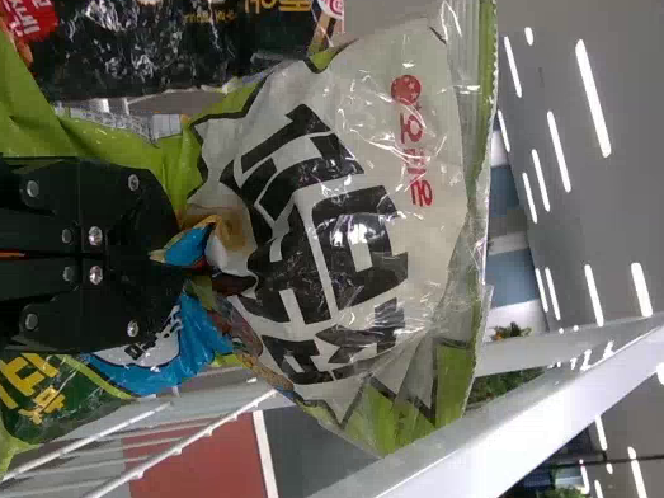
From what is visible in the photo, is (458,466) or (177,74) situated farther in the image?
(177,74)

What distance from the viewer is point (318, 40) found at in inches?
10.48

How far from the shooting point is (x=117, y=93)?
11.01 inches

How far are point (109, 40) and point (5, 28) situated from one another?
4.5 centimetres

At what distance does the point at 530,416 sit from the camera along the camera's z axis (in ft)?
0.407

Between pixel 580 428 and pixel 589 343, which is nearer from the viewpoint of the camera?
pixel 580 428

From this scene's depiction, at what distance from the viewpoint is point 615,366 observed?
0.536ft

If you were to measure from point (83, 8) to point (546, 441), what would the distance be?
0.906ft

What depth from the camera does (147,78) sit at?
27.6 cm

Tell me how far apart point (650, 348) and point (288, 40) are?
0.736ft

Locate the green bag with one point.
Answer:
[344,217]

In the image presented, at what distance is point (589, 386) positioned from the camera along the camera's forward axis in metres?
0.148

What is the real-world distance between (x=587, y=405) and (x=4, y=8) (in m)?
0.302

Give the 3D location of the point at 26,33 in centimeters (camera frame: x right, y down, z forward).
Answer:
(-14.8, -10.5, 24.6)

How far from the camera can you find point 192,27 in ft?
0.892

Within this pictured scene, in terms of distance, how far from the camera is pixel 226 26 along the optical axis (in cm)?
27.8

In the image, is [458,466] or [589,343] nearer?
[458,466]

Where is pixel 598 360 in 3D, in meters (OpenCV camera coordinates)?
(0.088, 0.037, 0.160)
